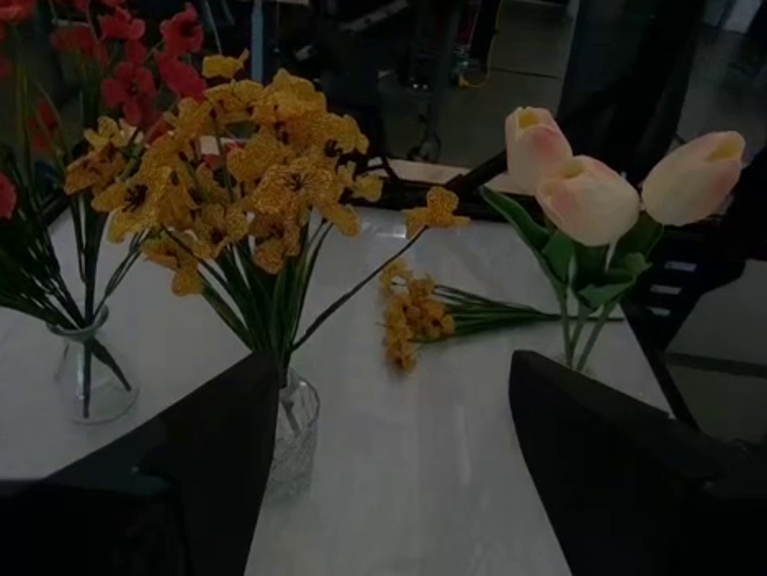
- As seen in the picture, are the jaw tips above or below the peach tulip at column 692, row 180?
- Below
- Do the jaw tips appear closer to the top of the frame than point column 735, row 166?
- No
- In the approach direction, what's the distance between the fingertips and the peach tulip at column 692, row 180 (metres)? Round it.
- Approx. 0.13 m
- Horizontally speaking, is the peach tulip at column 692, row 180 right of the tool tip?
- Yes
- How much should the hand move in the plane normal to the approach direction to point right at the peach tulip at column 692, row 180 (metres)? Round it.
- 0.13 m right and 0.02 m up
